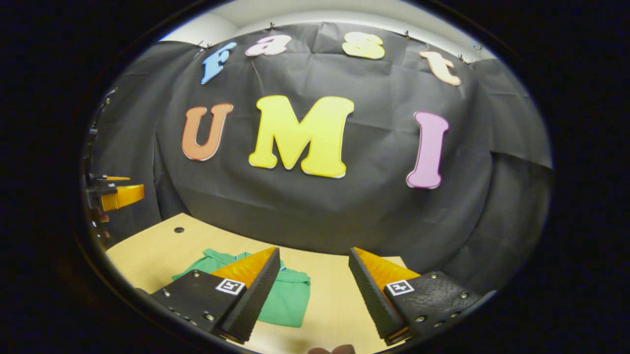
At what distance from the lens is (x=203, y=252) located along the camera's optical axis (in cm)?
41.0

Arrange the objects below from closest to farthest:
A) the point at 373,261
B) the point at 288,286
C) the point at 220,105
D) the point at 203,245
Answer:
the point at 373,261 → the point at 288,286 → the point at 203,245 → the point at 220,105

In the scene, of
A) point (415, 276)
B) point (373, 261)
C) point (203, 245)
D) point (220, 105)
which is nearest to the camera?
point (415, 276)

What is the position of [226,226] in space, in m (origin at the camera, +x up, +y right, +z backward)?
(-0.236, -0.409, -0.609)

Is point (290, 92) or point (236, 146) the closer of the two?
point (290, 92)

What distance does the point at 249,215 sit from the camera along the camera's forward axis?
580 mm

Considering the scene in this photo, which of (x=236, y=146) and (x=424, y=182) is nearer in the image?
(x=424, y=182)

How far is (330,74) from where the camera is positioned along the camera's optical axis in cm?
46.2

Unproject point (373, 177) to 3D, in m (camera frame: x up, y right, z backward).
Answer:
(0.014, 0.188, -0.490)

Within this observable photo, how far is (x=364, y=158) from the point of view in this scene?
48.7 cm

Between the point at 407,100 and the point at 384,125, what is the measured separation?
16.4cm

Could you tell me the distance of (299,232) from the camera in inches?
22.33

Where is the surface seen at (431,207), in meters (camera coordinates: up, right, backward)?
(-0.113, 0.439, -0.473)

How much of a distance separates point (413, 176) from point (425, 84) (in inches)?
17.61

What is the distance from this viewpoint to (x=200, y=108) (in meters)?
0.516

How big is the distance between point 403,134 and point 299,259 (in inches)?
24.52

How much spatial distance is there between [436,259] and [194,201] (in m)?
1.230

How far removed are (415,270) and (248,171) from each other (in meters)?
0.911

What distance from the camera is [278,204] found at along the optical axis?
55.3cm

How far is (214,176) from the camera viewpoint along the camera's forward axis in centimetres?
56.6

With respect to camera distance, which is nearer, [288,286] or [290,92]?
[288,286]

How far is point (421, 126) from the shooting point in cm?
42.8

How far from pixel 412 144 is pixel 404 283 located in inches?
20.55
